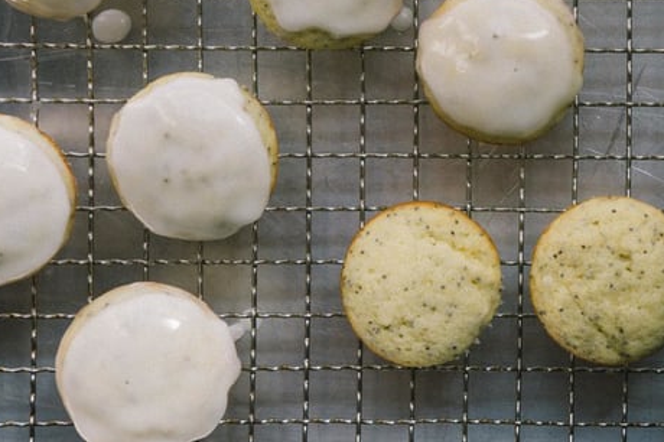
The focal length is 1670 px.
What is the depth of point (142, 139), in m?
0.438
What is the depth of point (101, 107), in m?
0.462
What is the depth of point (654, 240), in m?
0.438
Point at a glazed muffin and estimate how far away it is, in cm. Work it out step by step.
Pixel: (146, 370)
Endpoints: (67, 409), (228, 330)
Span in pixels = √((228 − 67)² + (409 − 330)²) = 179 px
True span ≈ 4.7 cm
Depth = focal length × true span ÷ span in pixels = 1670 × 4.7 ÷ 179 = 43.8 cm
